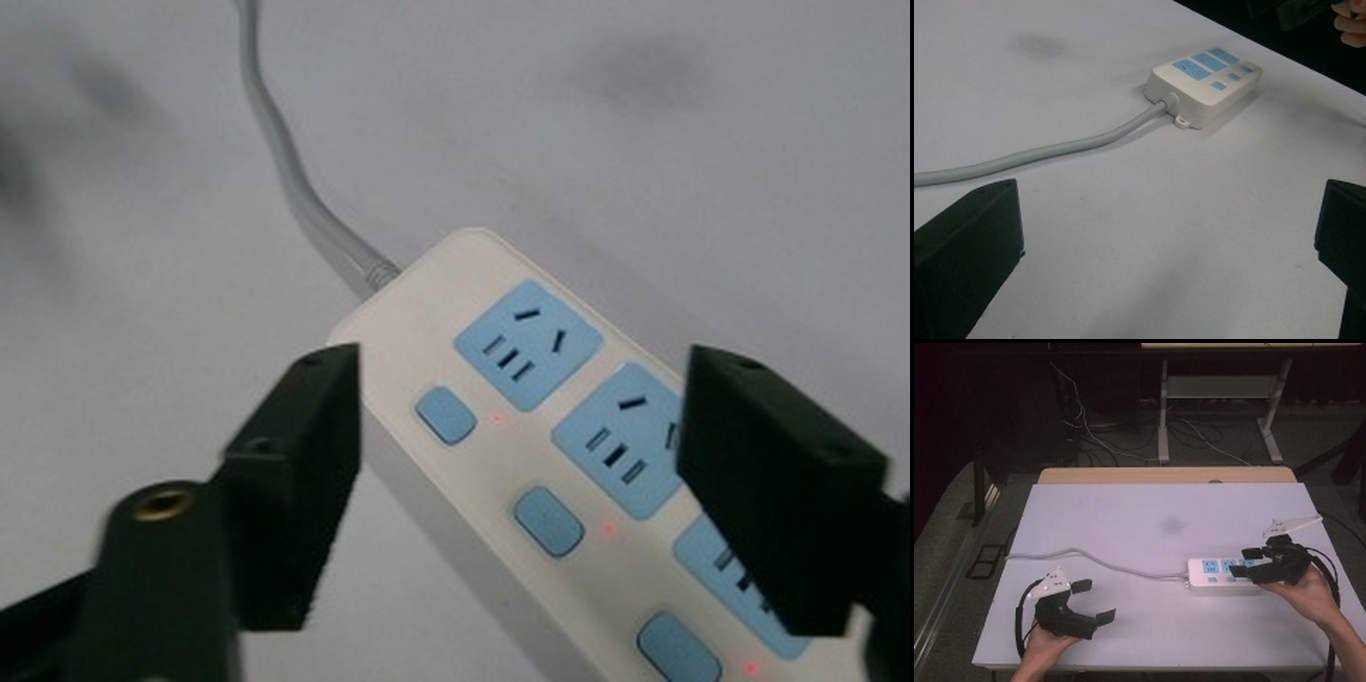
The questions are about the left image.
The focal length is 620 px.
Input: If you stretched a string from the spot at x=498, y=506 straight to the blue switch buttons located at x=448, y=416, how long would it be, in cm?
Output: About 3.0 cm.
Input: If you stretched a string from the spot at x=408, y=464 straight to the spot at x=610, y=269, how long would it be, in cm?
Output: About 10.1 cm.
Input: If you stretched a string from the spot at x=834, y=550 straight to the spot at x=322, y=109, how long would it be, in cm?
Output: About 29.1 cm.
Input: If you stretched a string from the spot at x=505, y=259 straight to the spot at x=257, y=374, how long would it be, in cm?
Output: About 10.3 cm.
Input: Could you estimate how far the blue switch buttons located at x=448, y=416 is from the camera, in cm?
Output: That's 17.8 cm.
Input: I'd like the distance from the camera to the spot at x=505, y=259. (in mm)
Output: It's 202 mm away.
